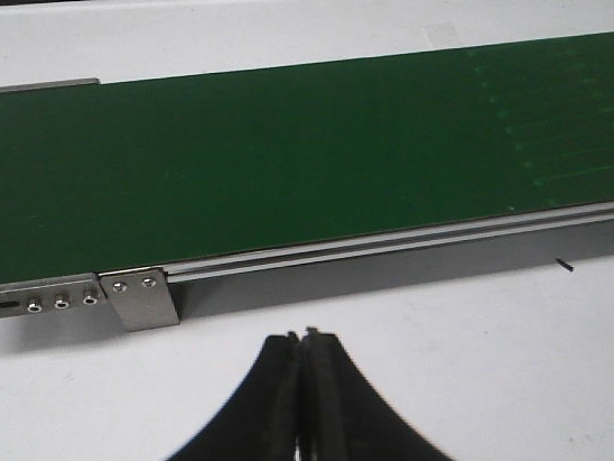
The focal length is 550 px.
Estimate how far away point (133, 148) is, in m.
0.348
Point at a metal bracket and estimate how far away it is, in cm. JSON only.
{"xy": [138, 292], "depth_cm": 31.6}
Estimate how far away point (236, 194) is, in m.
0.330
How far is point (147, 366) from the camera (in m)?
0.345
